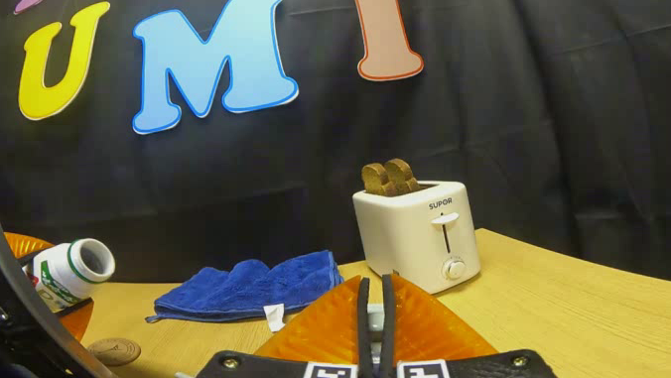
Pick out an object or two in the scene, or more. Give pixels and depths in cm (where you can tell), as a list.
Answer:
- bottle (71, 269)
- blue towel (250, 284): 42.8 cm
- white toaster (419, 234): 33.5 cm
- small white teapot lid (375, 320)
- wooden table (622, 341)
- round brown coaster (114, 349)

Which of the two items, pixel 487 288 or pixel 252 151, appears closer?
pixel 487 288

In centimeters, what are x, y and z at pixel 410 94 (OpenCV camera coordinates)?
(14.4, -20.4, 57.3)

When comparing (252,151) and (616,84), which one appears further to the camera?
(252,151)

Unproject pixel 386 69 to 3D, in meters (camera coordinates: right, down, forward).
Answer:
(0.096, -0.257, 0.562)

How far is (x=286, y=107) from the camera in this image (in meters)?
0.536

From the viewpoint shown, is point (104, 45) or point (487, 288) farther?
point (104, 45)

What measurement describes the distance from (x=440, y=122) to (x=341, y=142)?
0.201 meters

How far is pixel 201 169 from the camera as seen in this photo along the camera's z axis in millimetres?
524

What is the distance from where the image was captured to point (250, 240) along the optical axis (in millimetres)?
550

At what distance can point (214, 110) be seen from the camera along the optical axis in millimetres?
519

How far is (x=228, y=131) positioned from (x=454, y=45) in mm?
497

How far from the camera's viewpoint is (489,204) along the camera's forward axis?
563 mm

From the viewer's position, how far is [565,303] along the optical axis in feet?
0.749

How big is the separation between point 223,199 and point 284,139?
16.2cm

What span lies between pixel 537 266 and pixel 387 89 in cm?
43.4

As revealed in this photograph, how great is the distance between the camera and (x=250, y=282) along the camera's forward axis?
0.436 metres

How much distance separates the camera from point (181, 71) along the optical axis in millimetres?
503
